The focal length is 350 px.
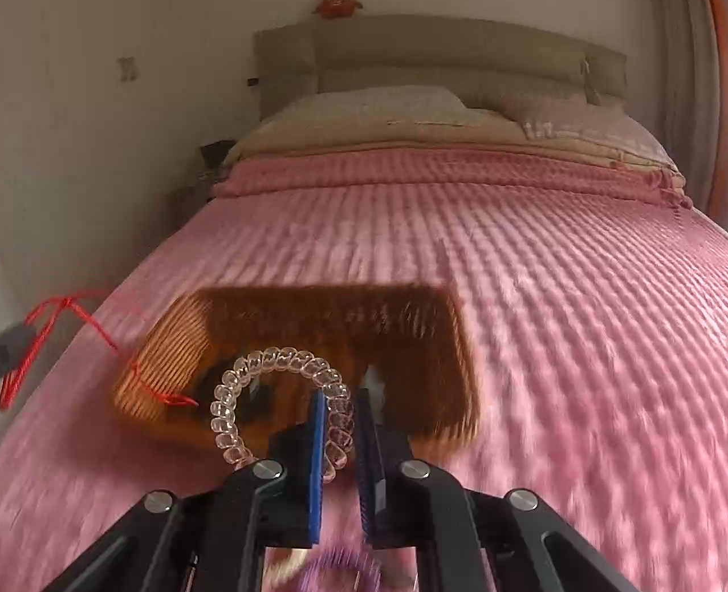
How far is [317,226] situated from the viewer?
0.64 metres

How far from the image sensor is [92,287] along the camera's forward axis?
3.489 ft

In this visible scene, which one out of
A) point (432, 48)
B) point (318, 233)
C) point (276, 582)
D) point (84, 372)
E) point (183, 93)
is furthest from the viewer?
point (183, 93)

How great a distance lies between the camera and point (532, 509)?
63 mm

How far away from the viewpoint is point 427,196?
753 mm

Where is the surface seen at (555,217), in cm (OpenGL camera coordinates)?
(40.4, 16.9, -65.2)

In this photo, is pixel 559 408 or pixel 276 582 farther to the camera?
pixel 559 408

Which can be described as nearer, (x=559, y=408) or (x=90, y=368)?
(x=559, y=408)

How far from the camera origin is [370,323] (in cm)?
35.0

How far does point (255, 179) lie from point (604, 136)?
1.18m

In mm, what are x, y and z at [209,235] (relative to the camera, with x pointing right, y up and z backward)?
(-305, 124, -649)

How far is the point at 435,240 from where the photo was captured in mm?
564

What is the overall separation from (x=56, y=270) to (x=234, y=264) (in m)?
0.92

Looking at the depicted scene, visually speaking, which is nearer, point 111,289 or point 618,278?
point 618,278

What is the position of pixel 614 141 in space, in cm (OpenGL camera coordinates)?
(90.9, 56.7, -93.9)

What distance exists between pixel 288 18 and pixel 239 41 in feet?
0.93

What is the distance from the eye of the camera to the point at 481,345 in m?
0.35

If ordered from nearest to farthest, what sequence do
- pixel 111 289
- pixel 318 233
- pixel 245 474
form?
1. pixel 245 474
2. pixel 318 233
3. pixel 111 289

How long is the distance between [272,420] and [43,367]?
111.1cm

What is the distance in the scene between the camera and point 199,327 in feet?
1.18

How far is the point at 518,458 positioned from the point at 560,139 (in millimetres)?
1093

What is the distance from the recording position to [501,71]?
4.272 ft

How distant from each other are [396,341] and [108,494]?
0.32 m
